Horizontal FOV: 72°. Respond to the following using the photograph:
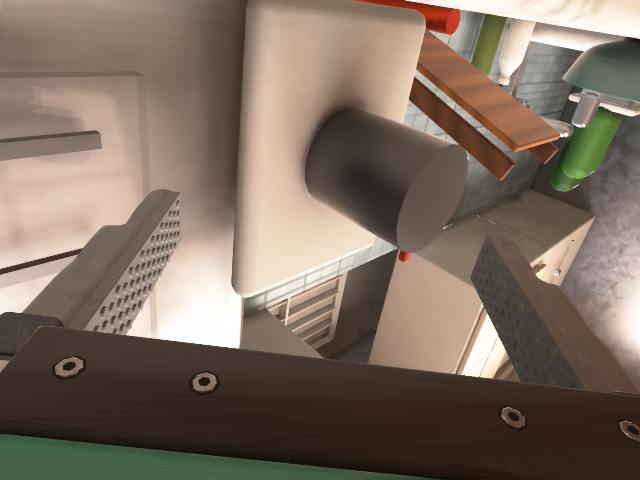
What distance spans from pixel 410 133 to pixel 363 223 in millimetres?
47

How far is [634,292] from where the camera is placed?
2.377m

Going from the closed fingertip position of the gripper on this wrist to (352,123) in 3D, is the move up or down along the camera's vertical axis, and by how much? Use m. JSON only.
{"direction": "up", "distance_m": 0.056}

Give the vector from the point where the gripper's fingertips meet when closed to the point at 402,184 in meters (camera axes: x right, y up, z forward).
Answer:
(0.031, 0.023, 0.026)

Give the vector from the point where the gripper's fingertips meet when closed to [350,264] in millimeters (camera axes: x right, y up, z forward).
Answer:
(103, -88, 1407)

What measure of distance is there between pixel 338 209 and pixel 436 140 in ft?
0.192

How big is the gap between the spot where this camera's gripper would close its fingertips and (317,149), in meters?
0.071

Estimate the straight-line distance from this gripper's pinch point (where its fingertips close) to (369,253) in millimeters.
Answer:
1479

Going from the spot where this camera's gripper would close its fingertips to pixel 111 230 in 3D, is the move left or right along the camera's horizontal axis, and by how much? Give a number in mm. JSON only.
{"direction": "left", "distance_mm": 64}

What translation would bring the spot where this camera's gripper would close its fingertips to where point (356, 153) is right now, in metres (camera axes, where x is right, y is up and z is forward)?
(0.012, 0.039, 0.042)

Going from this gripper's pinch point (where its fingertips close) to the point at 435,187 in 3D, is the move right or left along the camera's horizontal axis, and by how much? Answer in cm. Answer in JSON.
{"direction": "right", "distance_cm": 4.9}

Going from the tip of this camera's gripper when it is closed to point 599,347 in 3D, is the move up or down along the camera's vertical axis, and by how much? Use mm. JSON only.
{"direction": "down", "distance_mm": 29}

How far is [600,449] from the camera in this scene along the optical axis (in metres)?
0.070

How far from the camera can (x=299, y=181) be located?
0.765 feet

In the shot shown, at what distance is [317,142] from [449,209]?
0.248ft

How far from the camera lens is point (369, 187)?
0.201 meters

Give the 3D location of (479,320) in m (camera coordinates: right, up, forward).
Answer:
(0.600, -0.303, 1.667)

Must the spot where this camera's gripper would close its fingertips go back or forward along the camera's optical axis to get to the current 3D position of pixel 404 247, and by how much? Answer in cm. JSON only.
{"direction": "forward", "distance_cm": 4.7}

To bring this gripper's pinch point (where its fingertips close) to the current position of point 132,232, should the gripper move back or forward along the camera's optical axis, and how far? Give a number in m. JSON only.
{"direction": "back", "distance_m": 0.038}

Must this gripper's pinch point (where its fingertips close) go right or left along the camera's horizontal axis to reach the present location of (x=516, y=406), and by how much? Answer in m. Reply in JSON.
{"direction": "right", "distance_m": 0.029}
